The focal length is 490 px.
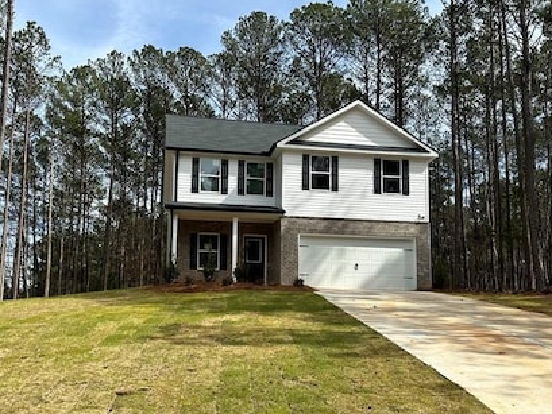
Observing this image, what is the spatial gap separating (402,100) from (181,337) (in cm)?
2171

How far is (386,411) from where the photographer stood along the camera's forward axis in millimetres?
4244

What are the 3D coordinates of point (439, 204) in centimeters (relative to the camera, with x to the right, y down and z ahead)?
(1162, -14, 3538)

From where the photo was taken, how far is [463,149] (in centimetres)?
3183

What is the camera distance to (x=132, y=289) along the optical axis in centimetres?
1545

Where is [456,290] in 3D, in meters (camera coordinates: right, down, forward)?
(6.22, 2.90, 16.87)

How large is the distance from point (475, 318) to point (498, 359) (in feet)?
11.6

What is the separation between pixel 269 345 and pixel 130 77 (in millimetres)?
24783

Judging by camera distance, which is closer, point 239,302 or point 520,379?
point 520,379

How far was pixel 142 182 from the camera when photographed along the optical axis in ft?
100

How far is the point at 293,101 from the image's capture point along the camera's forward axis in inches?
1113

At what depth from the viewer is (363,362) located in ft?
19.0

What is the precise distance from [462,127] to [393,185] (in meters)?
11.8

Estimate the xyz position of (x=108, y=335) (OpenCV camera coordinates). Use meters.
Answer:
(-2.55, 1.96, 7.33)

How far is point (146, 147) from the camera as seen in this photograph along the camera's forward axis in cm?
2920

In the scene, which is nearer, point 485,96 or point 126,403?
point 126,403

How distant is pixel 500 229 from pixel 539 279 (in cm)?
646

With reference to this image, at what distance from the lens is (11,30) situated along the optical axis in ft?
58.0

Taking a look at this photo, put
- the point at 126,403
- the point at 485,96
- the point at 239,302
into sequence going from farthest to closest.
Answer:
the point at 485,96 → the point at 239,302 → the point at 126,403

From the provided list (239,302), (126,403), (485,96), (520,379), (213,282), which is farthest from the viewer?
(485,96)

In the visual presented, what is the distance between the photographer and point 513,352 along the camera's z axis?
6.57 meters

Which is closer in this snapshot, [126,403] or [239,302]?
[126,403]

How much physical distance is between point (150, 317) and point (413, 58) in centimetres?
2052
